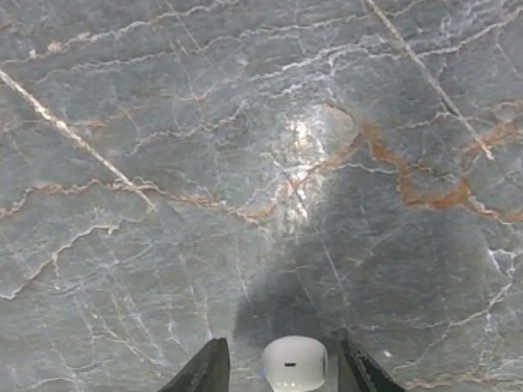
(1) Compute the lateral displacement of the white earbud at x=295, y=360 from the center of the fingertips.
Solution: Approximately 0.003 m right.
